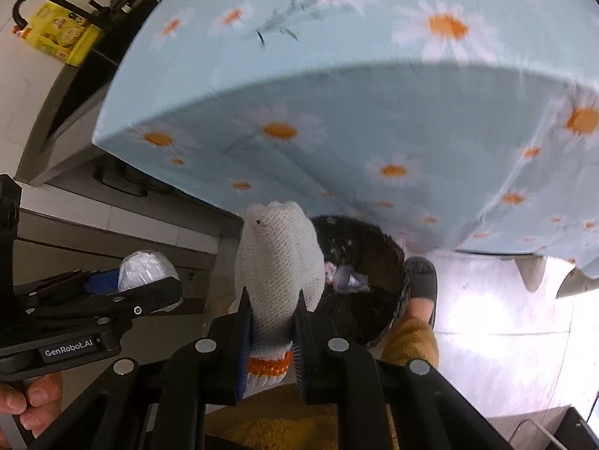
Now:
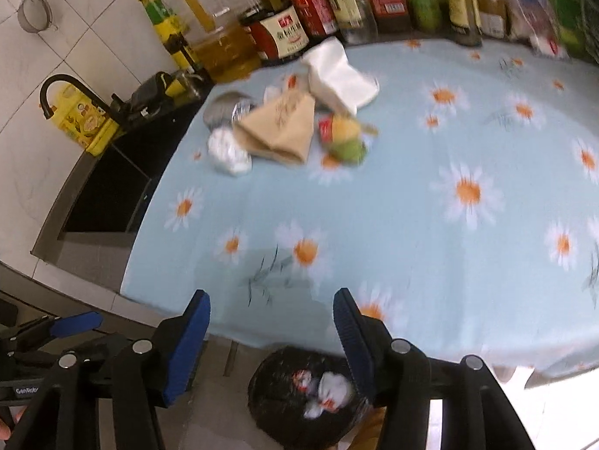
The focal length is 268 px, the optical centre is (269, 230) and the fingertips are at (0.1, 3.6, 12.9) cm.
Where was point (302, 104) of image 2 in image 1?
out of view
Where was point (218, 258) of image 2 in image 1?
[215, 35]
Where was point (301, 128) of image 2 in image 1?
out of view
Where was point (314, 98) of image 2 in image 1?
out of view
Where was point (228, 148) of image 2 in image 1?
out of view
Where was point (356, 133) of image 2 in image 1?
out of view
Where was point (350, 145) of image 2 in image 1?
out of view
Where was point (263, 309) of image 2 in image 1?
[286, 45]
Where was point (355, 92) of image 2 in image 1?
out of view
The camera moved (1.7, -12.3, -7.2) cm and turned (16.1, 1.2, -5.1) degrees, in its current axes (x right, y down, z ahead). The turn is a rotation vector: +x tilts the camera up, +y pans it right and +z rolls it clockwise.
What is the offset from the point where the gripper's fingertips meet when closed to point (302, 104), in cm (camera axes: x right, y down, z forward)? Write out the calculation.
Same point in image 1: out of view, so can't triangulate
Depth ~ 25.5 cm
Right of the camera ~ 3.4 cm
Down from the camera ~ -13.1 cm
From the fingertips = (right, down, depth) - fingertips = (3.4, -13.1, 25.5) - (0.1, 3.6, 12.9) = (3.3, -16.7, 12.6) cm
Between the fingers? no
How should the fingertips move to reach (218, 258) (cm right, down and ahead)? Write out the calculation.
Same point in image 1: (215, 35)
Lens distortion: too large to triangulate
Depth ~ 25.5 cm
Right of the camera = (x - centre x) * depth / focal length = (218 - 269) * 25.5 / 268 = -4.9 cm
Down from the camera = (y - centre y) * depth / focal length = (258 - 230) * 25.5 / 268 = 2.7 cm
From the fingertips = (right, down, depth) - fingertips = (-4.9, 2.7, 25.5) - (0.1, 3.6, 12.9) = (-5.0, -0.9, 12.6) cm
Between the fingers? no
